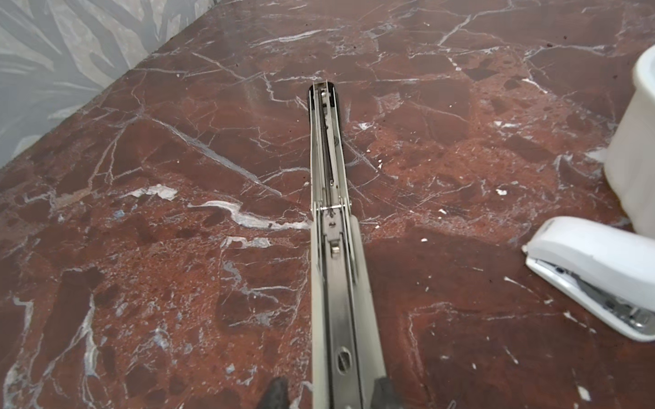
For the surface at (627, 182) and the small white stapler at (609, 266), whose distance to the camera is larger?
The surface at (627, 182)
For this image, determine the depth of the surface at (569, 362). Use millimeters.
About 140 mm
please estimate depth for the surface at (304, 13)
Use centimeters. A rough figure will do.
About 48 cm
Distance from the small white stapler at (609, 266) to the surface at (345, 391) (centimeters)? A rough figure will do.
About 13 cm
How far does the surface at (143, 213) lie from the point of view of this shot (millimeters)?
About 250 mm
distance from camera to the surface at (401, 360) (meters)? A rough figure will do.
About 0.15 m
